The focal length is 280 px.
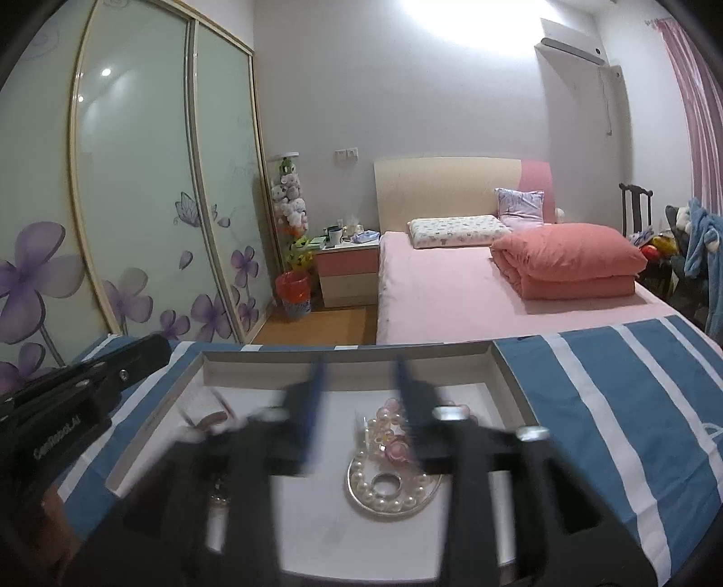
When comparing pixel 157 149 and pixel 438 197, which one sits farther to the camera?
pixel 438 197

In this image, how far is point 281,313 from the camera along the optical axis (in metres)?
1.98

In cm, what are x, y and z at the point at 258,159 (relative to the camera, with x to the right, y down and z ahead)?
(-77.0, -101.1, 181.0)

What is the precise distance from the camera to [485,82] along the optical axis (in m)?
1.46

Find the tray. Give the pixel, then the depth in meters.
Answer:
[511,379], 0.193 meters

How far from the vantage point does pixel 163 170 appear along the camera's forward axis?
0.92 metres

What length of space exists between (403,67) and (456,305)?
5.814 ft

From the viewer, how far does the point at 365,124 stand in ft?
5.64

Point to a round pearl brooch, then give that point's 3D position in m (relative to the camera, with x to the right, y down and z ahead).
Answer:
(393,490), at (0.022, 0.129, 0.148)

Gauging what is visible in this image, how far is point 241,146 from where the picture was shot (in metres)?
1.56

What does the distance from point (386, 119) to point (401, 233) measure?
848 millimetres

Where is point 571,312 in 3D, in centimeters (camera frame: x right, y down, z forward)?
(75.7, 6.5, 78.7)

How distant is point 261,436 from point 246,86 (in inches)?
90.43

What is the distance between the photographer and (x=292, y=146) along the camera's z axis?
182.0cm

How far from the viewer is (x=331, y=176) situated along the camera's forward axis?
189.7 cm

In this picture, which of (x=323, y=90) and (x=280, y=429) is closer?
(x=280, y=429)

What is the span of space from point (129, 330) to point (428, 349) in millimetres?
1056

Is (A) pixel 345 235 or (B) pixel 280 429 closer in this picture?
(B) pixel 280 429

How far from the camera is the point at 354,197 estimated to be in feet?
6.38
